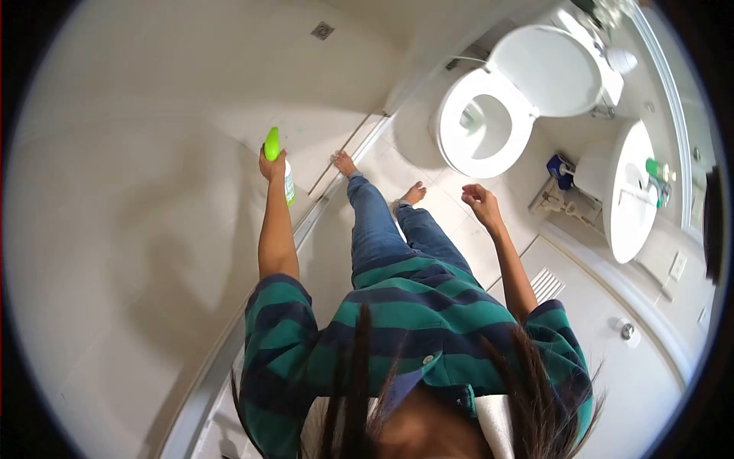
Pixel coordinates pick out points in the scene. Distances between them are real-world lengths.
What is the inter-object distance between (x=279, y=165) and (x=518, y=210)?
4.236 feet

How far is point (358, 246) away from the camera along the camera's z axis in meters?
0.600

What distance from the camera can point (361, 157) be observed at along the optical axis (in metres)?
1.152

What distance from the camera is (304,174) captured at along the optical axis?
1196 millimetres

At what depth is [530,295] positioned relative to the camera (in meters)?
0.331

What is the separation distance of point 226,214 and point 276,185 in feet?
0.996

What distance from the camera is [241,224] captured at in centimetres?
66.4

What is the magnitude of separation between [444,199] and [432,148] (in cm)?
27.6

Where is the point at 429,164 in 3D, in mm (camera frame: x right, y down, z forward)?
(348, -313, 1141)

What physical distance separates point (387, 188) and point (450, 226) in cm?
40.1

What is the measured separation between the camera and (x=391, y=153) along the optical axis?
45.07 inches

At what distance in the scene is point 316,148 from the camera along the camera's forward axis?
113.5cm

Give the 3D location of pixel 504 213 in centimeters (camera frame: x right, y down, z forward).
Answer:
(84.6, -7.2, 119.8)

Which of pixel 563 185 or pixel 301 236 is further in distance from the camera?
pixel 563 185

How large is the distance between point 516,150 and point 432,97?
1.617 feet

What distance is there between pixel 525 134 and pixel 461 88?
310mm

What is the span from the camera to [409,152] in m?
1.130

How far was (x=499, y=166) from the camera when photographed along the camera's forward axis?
0.744 metres

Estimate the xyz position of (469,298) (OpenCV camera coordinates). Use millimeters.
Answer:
(135, 90, 260)
